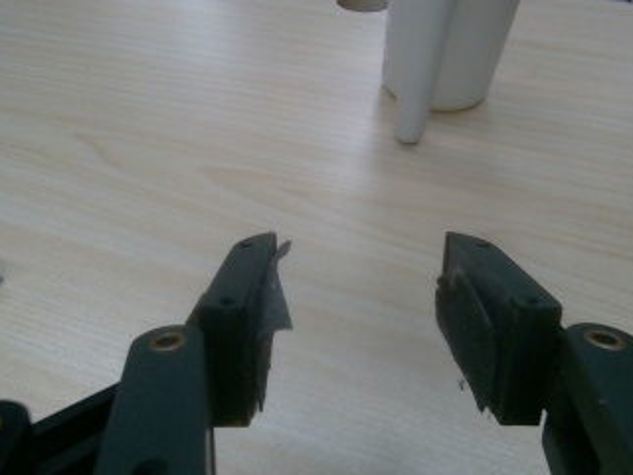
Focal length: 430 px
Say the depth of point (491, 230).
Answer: about 8.1in
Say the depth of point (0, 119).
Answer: about 10.6in
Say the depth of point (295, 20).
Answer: about 14.3in
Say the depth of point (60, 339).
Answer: about 6.7in
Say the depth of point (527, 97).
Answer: about 11.1in
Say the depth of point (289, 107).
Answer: about 10.8in
